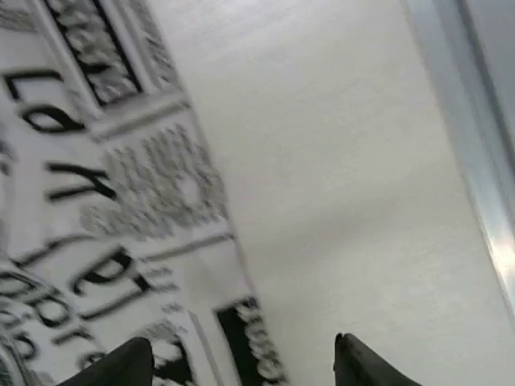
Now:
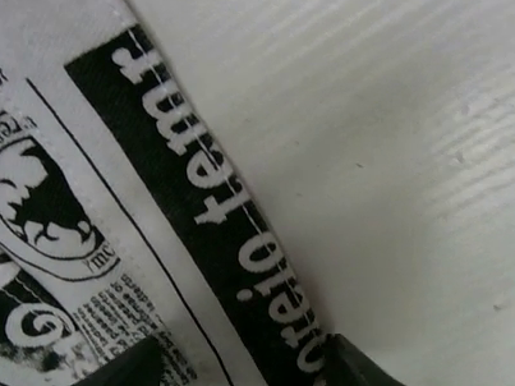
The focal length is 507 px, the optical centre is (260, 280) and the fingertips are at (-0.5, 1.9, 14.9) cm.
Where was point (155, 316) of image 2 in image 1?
out of view
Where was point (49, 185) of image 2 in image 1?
[179, 362]
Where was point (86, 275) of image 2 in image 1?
out of view
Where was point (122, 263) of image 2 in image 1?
out of view
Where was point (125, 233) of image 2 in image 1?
out of view
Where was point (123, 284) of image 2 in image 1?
out of view
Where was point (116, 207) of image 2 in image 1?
[213, 379]
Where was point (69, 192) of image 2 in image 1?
[188, 367]
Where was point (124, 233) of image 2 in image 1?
out of view
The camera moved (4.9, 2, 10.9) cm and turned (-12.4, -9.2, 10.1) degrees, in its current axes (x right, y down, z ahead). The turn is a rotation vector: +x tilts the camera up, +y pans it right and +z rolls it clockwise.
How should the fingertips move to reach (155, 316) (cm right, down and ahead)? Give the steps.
Match in image 1: out of view, so can't triangulate
Depth by eye: about 14.8 cm
Right of the camera = (x - centre x) * depth / focal length = (155 - 260) * 14.8 / 507 = -3.1 cm
Down from the camera = (y - centre y) * depth / focal length = (316 - 280) * 14.8 / 507 = 1.1 cm
From the fingertips = (right, down, depth) - fingertips = (-3.1, 1.1, 14.8) - (-0.5, 1.9, 14.9) = (-2.6, -0.8, -0.1) cm
Is that point where the fingertips would close? maybe
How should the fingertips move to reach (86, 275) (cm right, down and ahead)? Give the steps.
Match in image 1: out of view, so can't triangulate
Depth by eye: about 14.3 cm
Right of the camera = (x - centre x) * depth / focal length = (86 - 260) * 14.3 / 507 = -4.9 cm
Down from the camera = (y - centre y) * depth / focal length = (275 - 280) * 14.3 / 507 = -0.1 cm
From the fingertips = (right, down, depth) - fingertips = (-4.9, -0.1, 14.3) - (-0.5, 1.9, 14.9) = (-4.4, -2.0, -0.6) cm
Is that point where the fingertips would close? no
